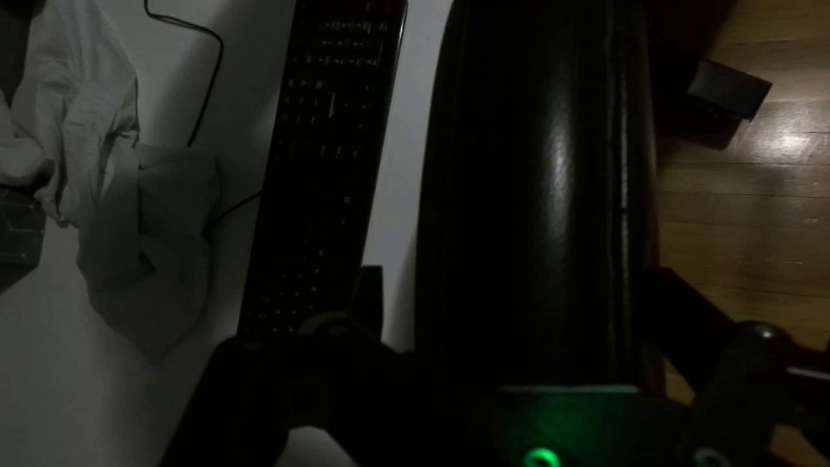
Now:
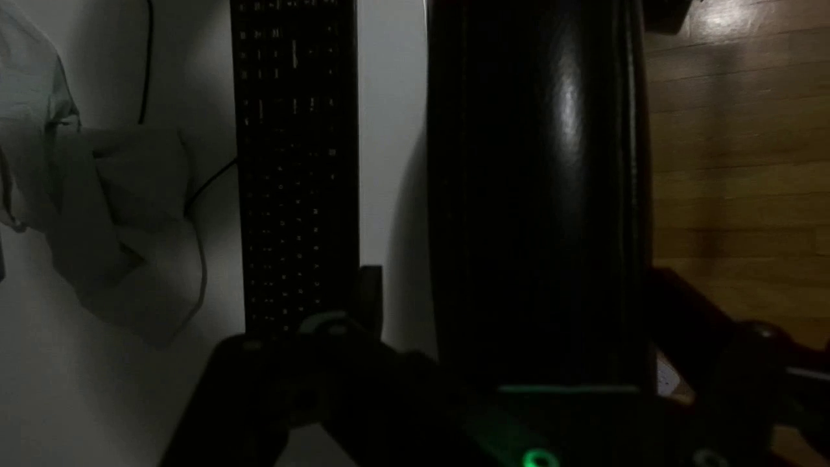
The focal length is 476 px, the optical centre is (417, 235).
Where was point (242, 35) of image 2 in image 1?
[290, 82]
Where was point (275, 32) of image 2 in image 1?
[319, 84]
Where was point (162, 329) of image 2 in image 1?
[158, 341]
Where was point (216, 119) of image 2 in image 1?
[253, 153]
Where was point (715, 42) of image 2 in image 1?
[763, 163]
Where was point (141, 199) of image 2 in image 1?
[169, 213]
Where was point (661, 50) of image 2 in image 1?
[705, 163]
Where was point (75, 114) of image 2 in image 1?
[136, 130]
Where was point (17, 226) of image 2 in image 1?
[61, 221]
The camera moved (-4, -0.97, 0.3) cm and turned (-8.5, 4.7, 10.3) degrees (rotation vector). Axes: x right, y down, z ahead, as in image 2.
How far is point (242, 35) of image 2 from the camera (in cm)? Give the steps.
Match in image 1: (290, 82)
Lens distortion: small
Corrected for the turn = (290, 82) rotated by (8.5, -4.7, -10.3) degrees = (204, 26)
Disparity in x = 204 - 242 = -38 px
Pixels from centre = 204 - 417 = -213 px
Depth = (focal length * move right - pixels from centre * move ahead) / disparity = (476 * (-4) - (-213) * 0.3) / (-38) = (-1904 - (-63.9)) / (-38) = -1840.1 / (-38) = 48.4 cm
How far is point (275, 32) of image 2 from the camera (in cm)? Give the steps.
Match in image 1: (319, 84)
Lens distortion: small
Corrected for the turn = (319, 84) rotated by (8.5, -4.7, -10.3) degrees = (236, 23)
Disparity in x = 236 - 275 = -39 px
Pixels from centre = 236 - 417 = -181 px
Depth = (focal length * move right - pixels from centre * move ahead) / disparity = (476 * (-4) - (-181) * 0.3) / (-39) = (-1904 - (-54.3)) / (-39) = -1849.7 / (-39) = 47.4 cm
